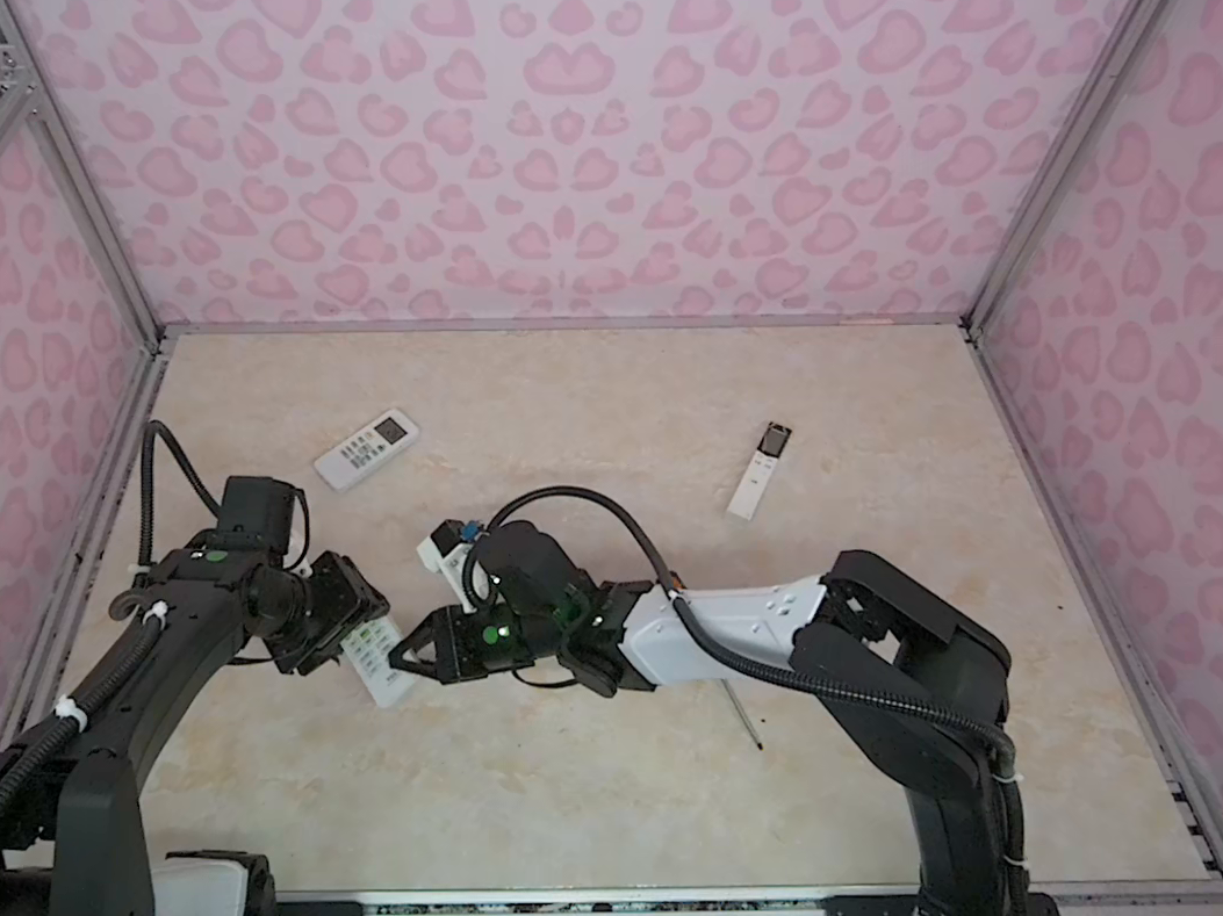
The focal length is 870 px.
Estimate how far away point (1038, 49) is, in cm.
96.8
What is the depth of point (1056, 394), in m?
1.118
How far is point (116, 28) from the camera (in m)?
0.929
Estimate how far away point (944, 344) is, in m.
1.219
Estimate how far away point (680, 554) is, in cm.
98.4
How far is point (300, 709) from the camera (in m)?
0.879
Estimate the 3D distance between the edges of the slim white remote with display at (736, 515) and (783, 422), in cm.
14.5
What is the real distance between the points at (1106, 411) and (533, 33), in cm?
80.2
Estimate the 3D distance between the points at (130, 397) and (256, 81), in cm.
48.5
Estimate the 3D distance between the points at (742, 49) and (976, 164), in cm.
35.5
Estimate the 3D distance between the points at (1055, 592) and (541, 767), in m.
0.608
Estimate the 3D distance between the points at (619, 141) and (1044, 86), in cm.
48.9
